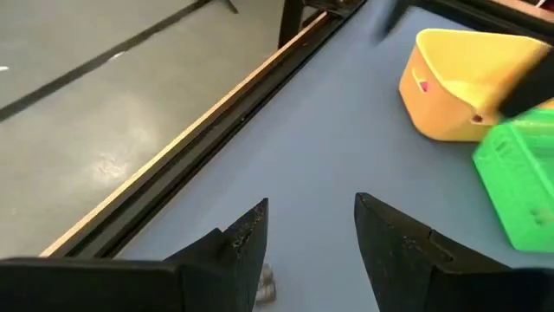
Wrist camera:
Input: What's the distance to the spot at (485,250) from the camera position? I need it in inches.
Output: Somewhere near 8.2 in.
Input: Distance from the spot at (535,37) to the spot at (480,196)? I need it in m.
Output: I get 0.308 m.
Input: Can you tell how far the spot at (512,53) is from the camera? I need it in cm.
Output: 29.2 cm or so.
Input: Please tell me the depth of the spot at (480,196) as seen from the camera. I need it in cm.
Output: Looks like 23.7 cm.
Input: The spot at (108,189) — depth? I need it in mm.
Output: The spot at (108,189) sits about 1025 mm away.
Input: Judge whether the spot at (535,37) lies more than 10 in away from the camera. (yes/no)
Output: yes
